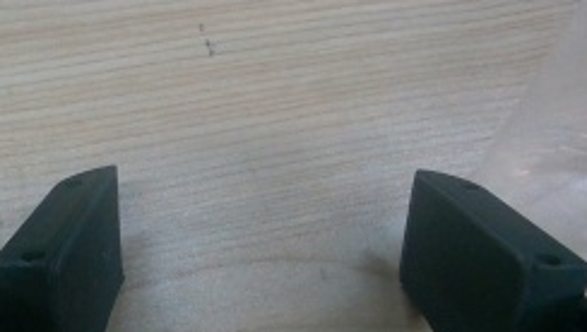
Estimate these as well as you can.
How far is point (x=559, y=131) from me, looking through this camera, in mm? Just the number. 138
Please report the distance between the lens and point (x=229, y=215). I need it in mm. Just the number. 114
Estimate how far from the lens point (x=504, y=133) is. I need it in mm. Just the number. 136
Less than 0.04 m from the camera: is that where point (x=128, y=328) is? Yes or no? No.
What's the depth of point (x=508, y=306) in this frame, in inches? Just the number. 2.8
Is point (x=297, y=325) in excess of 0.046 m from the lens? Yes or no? Yes.
